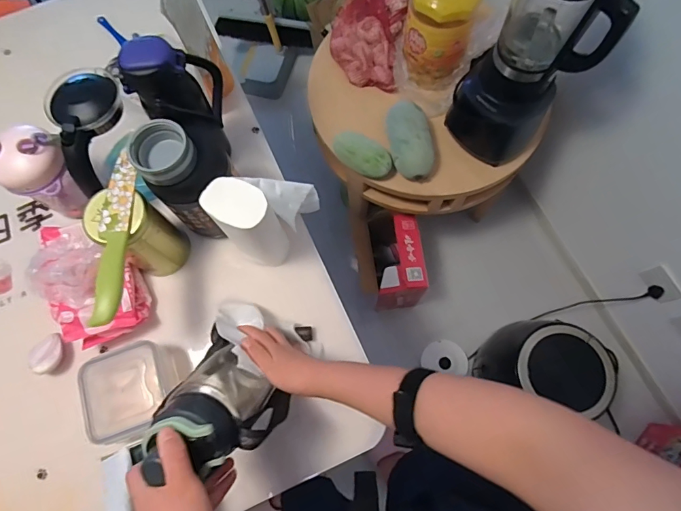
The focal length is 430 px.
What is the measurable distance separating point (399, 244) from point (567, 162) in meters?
0.558

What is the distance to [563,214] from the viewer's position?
1328 mm

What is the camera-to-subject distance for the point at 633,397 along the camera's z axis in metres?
1.330

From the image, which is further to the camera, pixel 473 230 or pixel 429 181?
pixel 473 230

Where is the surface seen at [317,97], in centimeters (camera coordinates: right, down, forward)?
(-5.6, -38.0, 102.5)

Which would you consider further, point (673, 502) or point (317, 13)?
point (317, 13)

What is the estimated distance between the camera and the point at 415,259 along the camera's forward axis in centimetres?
111.7

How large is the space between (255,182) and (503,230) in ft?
3.586

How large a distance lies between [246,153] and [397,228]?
53.1cm

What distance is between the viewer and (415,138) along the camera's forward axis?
0.907 metres

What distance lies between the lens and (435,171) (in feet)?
3.364

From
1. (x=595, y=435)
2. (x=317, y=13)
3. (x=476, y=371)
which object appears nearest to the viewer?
(x=595, y=435)

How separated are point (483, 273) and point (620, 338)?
0.450 metres

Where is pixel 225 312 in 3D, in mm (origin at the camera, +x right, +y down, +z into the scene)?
(-156, 77, 581)

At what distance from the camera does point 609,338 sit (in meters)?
1.364

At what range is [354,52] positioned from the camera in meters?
1.025

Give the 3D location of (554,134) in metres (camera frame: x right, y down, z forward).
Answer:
(0.607, -0.344, 1.207)

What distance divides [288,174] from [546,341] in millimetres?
1057

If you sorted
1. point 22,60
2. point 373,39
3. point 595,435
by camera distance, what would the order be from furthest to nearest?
point 373,39
point 22,60
point 595,435

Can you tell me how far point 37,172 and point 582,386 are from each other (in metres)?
1.191

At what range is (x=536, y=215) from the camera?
1420 millimetres

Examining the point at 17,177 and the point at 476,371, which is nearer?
the point at 17,177

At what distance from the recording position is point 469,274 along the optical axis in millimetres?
1467
